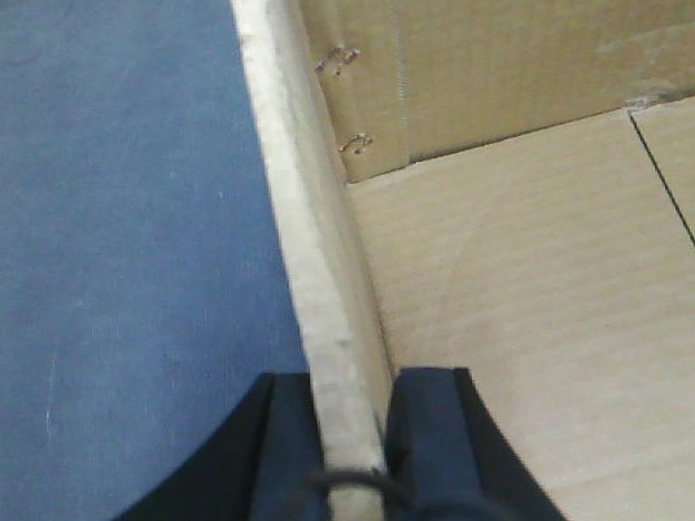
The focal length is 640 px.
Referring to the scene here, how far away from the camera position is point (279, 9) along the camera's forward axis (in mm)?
136

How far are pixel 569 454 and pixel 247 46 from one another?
0.728ft

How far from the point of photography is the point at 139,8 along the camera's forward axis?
0.613 m

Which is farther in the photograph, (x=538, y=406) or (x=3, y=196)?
(x=3, y=196)

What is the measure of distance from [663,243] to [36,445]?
404mm

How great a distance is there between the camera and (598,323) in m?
0.285

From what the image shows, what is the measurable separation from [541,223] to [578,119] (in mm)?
60

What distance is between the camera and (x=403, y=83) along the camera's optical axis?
0.879 feet

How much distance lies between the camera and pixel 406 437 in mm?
88

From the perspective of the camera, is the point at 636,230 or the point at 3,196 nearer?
the point at 636,230

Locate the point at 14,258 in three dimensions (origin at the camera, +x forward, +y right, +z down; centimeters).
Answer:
(51.0, -26.1, -0.2)

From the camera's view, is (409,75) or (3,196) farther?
(3,196)

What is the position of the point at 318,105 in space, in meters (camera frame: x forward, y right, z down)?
(0.209, -0.010, -0.051)

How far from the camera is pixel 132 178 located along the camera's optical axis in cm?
52.8

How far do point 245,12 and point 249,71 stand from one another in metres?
0.013

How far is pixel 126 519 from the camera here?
0.241 ft

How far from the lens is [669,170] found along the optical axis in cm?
31.1

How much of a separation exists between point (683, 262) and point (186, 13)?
49.3cm

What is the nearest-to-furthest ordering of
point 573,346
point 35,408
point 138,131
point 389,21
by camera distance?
1. point 389,21
2. point 573,346
3. point 35,408
4. point 138,131

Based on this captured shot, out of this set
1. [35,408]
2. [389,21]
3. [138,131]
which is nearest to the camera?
[389,21]

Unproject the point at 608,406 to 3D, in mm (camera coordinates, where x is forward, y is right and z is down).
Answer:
(272, 109, 61)

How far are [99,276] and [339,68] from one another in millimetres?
322

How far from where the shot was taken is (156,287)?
48.0 cm
